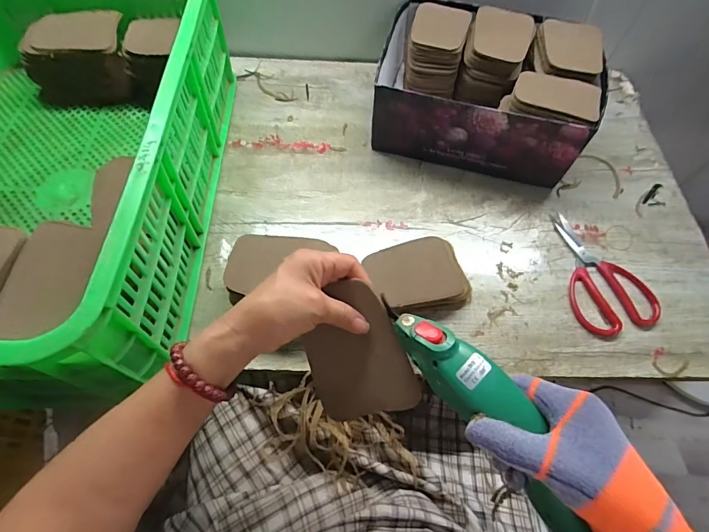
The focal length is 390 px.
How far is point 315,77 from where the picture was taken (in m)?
0.762

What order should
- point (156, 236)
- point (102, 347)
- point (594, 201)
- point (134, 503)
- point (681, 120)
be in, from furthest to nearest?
point (681, 120), point (594, 201), point (156, 236), point (102, 347), point (134, 503)

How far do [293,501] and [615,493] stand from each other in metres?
0.320

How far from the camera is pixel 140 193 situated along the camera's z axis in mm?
343

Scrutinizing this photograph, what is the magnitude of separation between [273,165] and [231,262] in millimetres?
232

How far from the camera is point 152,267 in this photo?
0.392 metres

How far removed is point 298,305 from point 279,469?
27.7cm

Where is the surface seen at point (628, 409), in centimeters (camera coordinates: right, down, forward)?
(70.3, 36.8, 100.3)

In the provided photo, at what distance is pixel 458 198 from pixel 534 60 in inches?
9.85

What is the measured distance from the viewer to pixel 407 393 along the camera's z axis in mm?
325

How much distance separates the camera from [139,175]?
0.348 m

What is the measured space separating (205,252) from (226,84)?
13.44 inches

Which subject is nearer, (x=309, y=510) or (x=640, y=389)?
(x=309, y=510)

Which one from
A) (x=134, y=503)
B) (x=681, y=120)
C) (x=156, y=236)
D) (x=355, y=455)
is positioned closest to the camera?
(x=134, y=503)

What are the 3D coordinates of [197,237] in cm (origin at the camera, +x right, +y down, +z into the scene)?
(-21.1, -3.8, 52.7)

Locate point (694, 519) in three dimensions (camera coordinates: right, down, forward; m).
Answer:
(0.773, 0.576, 0.889)

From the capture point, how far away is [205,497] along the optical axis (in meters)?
0.436

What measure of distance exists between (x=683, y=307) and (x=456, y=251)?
1.020 ft

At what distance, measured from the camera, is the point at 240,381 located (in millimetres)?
481

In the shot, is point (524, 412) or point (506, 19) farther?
point (506, 19)

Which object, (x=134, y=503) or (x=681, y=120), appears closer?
(x=134, y=503)

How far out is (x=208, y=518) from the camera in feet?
1.359

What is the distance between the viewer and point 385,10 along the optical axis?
2.524ft
